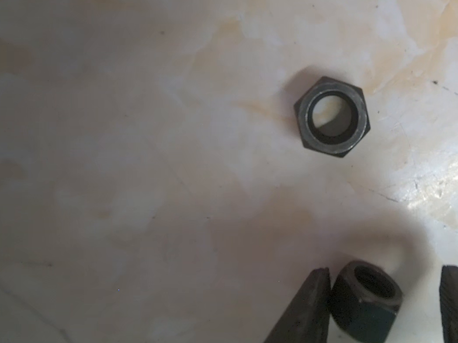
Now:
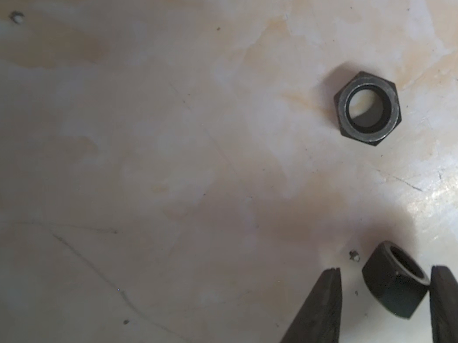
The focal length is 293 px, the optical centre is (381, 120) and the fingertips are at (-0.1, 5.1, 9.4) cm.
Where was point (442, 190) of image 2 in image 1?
[419, 200]
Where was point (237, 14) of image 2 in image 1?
[183, 16]
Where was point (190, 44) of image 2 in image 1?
[130, 50]
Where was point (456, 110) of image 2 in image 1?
[432, 114]
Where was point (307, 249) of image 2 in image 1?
[272, 272]
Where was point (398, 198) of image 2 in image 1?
[372, 211]
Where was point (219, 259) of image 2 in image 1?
[174, 288]
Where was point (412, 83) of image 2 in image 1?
[383, 87]
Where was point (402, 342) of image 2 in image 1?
out of view
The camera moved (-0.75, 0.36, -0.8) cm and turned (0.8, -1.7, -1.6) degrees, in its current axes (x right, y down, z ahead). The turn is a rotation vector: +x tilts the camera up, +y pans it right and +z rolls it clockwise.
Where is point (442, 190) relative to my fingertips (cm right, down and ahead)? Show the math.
Same point in image 1: (419, 200)
Lens distortion: small
Corrected for the turn = (419, 200) rotated by (-0.8, 1.7, 1.6) degrees = (426, 206)
Parallax in x = 426 - 442 = -16 px
Pixels from centre = 426 - 381 = 45 px
Depth = (focal length * move right - pixels from centre * move ahead) / parallax = (293 * (-0.75) - 45 * (-0.8)) / (-16) = (-219.75 - (-36)) / (-16) = -183.75 / (-16) = 11.5 cm
Right of the camera = (x - centre x) * depth / focal length = (442 - 381) * 11.5 / 293 = 2.4 cm
Down from the camera = (y - centre y) * depth / focal length = (190 - 120) * 11.5 / 293 = 2.7 cm
Offset = (right, down, depth) - fingertips = (2.4, 2.7, 11.5) - (-0.1, 5.1, 9.4) = (2.5, -2.4, 2.1) cm
Between the fingers? no
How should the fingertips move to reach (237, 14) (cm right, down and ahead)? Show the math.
Same point in image 1: (183, 16)
Lens distortion: small
Corrected for the turn = (183, 16) rotated by (-0.8, 1.7, 1.6) degrees = (199, 17)
Parallax in x = 199 - 237 = -38 px
Pixels from centre = 199 - 381 = -182 px
Depth = (focal length * move right - pixels from centre * move ahead) / parallax = (293 * (-0.75) - (-182) * (-0.8)) / (-38) = (-219.75 - 145.6) / (-38) = -365.35 / (-38) = 9.6 cm
Right of the camera: about -4.8 cm
Down from the camera: about -3.3 cm
Offset = (right, down, depth) - fingertips = (-4.8, -3.3, 9.6) - (-0.1, 5.1, 9.4) = (-4.7, -8.4, 0.2) cm
Between the fingers? no
